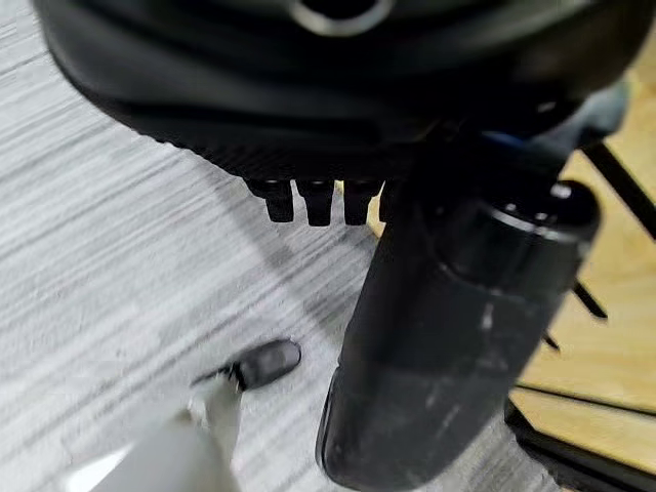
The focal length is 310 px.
Would you say the surface at x=252, y=454 lies more than 300 millimeters from where the camera is? Yes or no?
Yes
Let me know whether the surface at x=518, y=412 is farther from the camera than 350 millimeters. Yes or no?
Yes
is the surface at x=96, y=60 behind the surface at x=114, y=235 depth-wise
Yes or no?
No
Find the distance between the surface at x=518, y=411 and the camera.
About 617 millimeters
Identify the one closer to the camera: the surface at x=78, y=404 or the surface at x=493, y=472.
The surface at x=78, y=404
How far are the surface at x=518, y=411 and the surface at x=78, y=404 from each other?
About 803 millimeters
